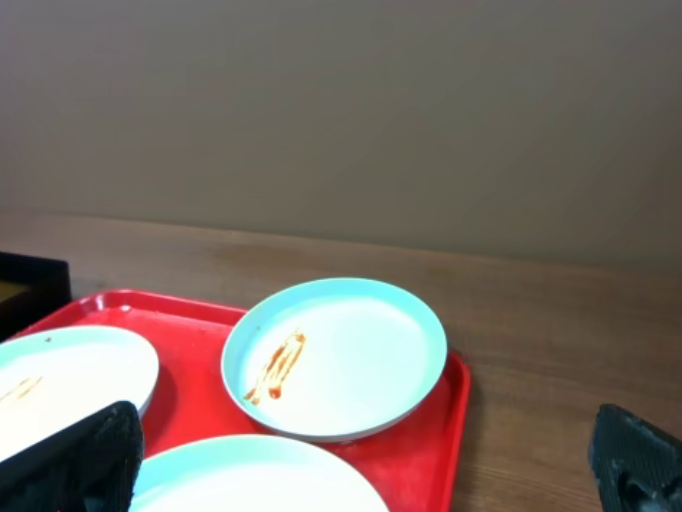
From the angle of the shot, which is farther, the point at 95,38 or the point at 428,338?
the point at 95,38

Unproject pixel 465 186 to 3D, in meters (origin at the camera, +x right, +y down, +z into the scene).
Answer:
(0.159, -0.088, 0.590)

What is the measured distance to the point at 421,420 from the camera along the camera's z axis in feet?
1.131

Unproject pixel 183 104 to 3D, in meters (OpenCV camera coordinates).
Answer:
(-0.217, -0.210, 0.659)

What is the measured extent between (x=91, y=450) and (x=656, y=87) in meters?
0.595

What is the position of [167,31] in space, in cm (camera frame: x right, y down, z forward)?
(-22.6, -29.5, 62.2)

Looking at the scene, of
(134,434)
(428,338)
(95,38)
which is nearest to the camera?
(134,434)

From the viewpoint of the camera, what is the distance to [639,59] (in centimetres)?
47.7

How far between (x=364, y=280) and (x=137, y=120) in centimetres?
45.4

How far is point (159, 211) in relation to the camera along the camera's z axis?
0.750 meters

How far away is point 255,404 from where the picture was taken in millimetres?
359

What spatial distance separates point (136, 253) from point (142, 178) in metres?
0.146

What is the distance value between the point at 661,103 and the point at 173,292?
58.0 cm

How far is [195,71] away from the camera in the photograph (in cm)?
63.3

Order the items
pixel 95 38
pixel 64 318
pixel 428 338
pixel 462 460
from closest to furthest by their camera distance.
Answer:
pixel 462 460, pixel 428 338, pixel 64 318, pixel 95 38

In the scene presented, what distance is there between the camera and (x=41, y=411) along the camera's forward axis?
0.367 metres

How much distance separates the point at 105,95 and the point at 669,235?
0.780 metres

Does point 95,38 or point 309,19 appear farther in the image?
point 95,38

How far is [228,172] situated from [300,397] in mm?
414

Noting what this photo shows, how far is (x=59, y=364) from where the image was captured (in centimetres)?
41.7

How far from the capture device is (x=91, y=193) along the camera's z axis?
0.777 m

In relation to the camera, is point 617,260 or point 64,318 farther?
point 617,260

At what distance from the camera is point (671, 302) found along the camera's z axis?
48.6cm
